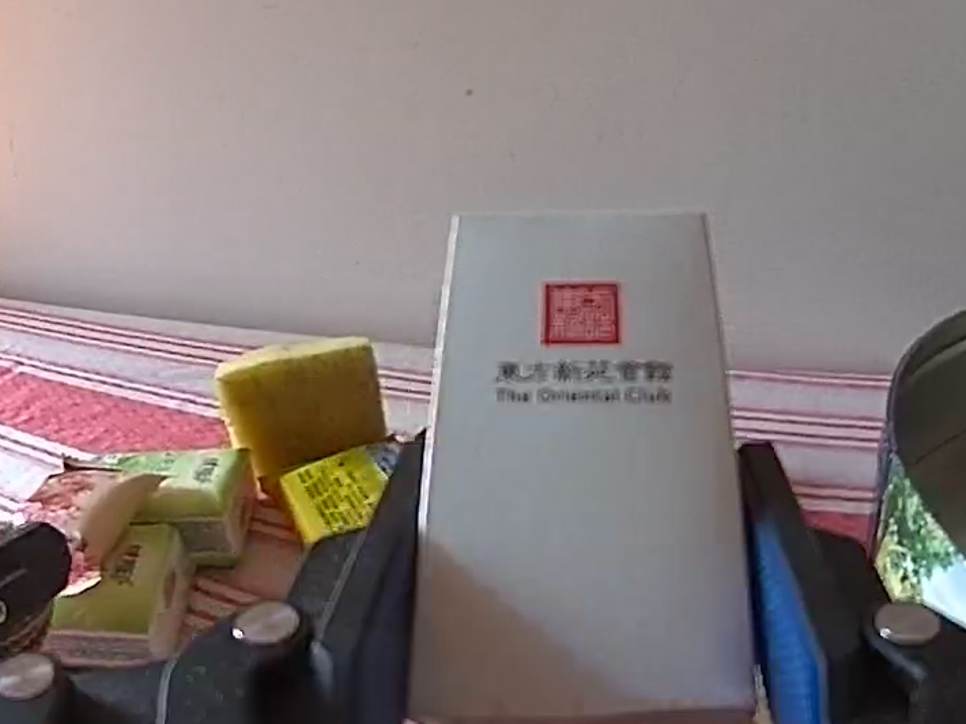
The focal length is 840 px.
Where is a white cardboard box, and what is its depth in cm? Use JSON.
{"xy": [578, 562], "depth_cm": 9.4}
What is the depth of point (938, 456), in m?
0.29
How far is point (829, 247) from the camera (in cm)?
38.7
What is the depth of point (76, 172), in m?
0.50
